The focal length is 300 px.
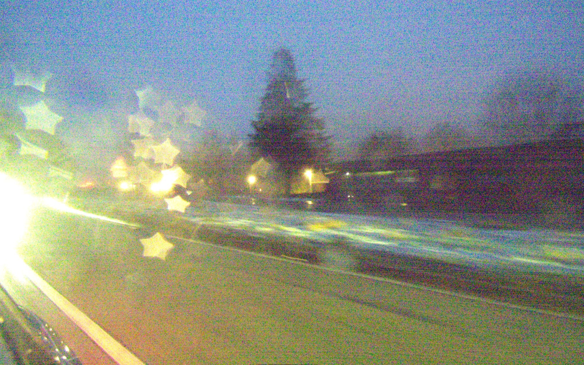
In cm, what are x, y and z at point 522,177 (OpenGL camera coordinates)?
(1980, 32, -2556)

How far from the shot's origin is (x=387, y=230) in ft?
34.2

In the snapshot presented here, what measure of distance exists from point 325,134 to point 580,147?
96.4 ft

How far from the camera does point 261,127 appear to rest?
4075cm

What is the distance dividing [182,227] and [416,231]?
791cm

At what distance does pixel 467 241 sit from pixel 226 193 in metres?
46.6

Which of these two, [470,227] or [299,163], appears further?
[299,163]

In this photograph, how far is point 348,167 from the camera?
34260 millimetres

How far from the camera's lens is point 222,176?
64618mm

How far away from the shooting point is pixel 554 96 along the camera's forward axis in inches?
992

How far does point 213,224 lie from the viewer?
1098cm

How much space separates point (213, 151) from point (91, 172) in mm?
41550

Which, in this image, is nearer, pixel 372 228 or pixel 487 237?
pixel 487 237

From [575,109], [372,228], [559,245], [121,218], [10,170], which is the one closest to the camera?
[559,245]

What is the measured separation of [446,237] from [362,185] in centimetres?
3229

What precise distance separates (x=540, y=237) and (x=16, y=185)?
105 metres

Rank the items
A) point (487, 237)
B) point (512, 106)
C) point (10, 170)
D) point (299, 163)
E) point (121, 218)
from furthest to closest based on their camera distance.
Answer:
point (10, 170) → point (299, 163) → point (512, 106) → point (121, 218) → point (487, 237)

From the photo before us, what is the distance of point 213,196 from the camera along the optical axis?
174 feet

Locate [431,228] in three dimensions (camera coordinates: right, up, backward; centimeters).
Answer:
(527, -168, -1113)

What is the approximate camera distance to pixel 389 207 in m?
23.0

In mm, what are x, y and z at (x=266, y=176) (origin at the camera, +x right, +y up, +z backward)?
(-3556, 841, -52383)

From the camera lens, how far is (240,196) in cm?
5086
